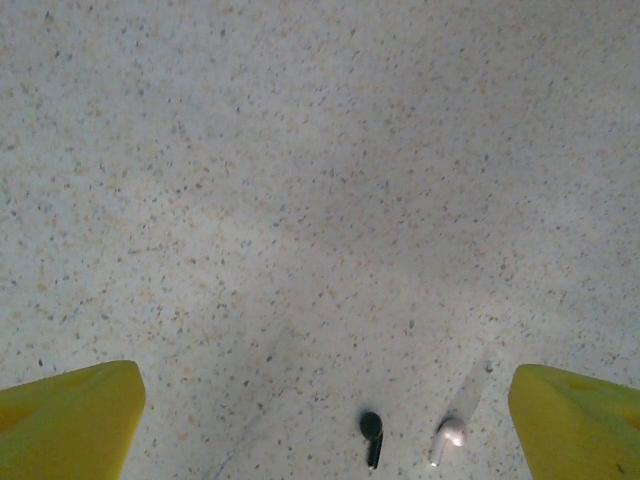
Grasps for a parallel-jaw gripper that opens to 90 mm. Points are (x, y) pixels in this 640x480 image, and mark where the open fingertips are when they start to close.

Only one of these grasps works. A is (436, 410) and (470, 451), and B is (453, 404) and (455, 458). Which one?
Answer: B

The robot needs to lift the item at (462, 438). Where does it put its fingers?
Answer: [[452, 402], [455, 460]]

